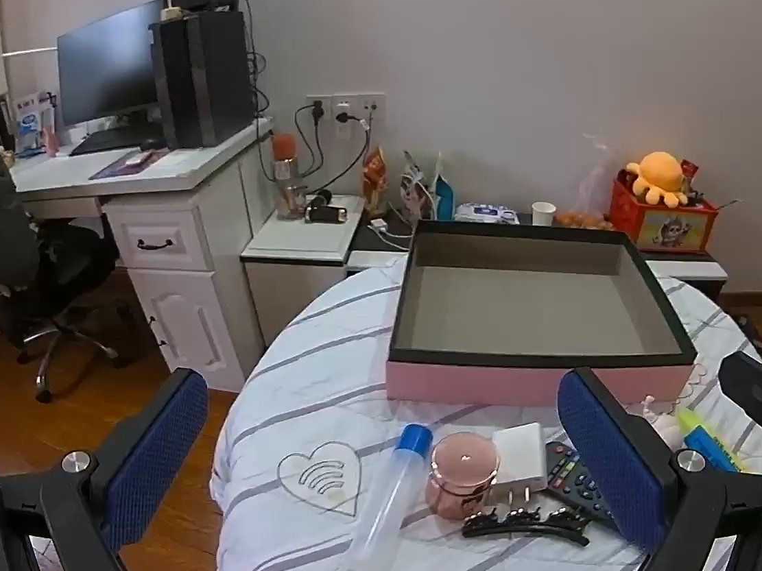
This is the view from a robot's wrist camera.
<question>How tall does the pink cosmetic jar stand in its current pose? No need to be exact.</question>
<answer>5 cm</answer>
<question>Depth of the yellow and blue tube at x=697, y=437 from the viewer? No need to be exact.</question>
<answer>25 cm</answer>
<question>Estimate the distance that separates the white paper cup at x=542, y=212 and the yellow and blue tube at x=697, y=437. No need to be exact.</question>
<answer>100 cm</answer>
